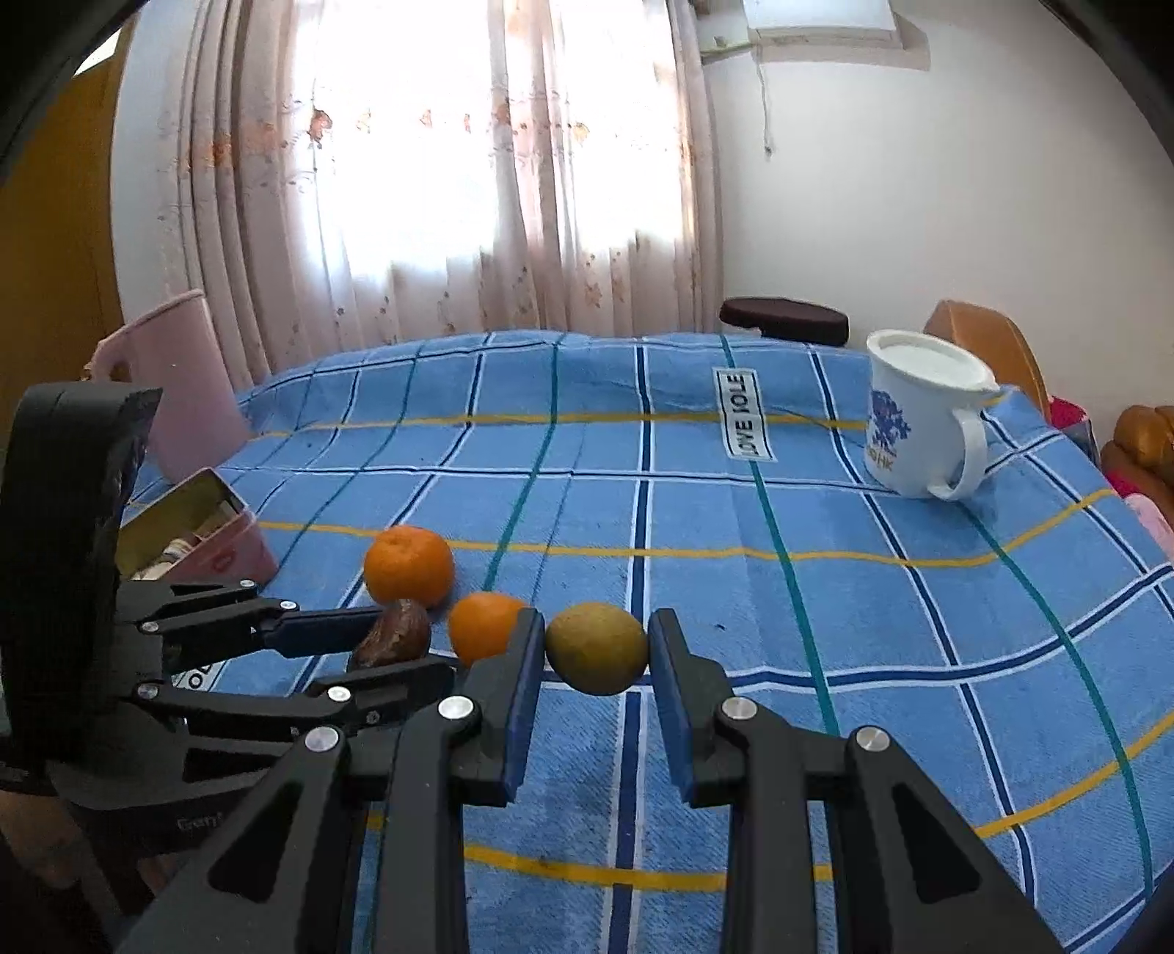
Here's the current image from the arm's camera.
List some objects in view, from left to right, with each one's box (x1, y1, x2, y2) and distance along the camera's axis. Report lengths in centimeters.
- orange fruit: [363, 525, 454, 608], 19.7 cm
- orange fruit: [448, 591, 528, 667], 16.5 cm
- dark brown stool: [719, 297, 849, 346], 167.4 cm
- white enamel mug: [865, 330, 999, 500], 22.8 cm

